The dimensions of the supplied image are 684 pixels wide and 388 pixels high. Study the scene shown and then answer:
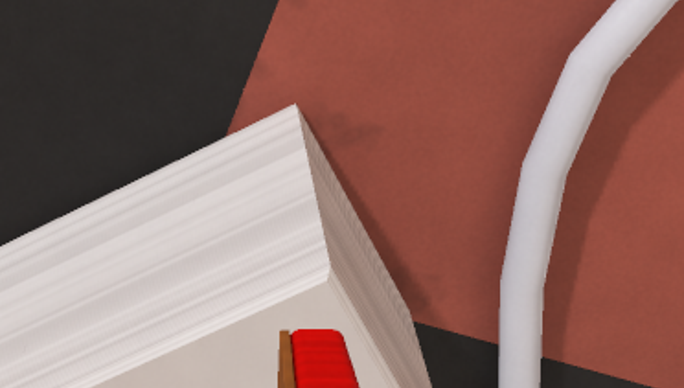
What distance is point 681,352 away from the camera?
8.90 inches

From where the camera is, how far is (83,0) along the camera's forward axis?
184 millimetres

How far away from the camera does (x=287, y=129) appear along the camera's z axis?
18.8 centimetres

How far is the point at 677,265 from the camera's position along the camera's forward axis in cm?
21.7

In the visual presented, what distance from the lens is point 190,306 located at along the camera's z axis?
16.1 centimetres
